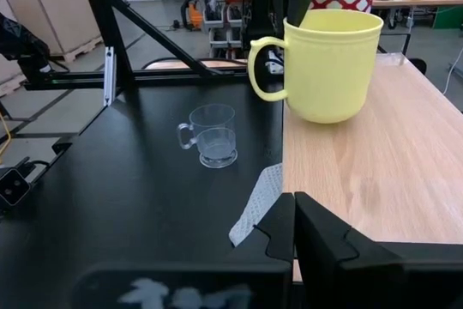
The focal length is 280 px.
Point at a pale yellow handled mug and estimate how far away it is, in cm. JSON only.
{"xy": [329, 46], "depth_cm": 22.8}
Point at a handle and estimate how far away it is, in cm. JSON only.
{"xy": [273, 97], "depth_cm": 28.9}
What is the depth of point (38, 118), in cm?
248.7
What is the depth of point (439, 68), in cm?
350.1
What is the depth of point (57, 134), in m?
2.260
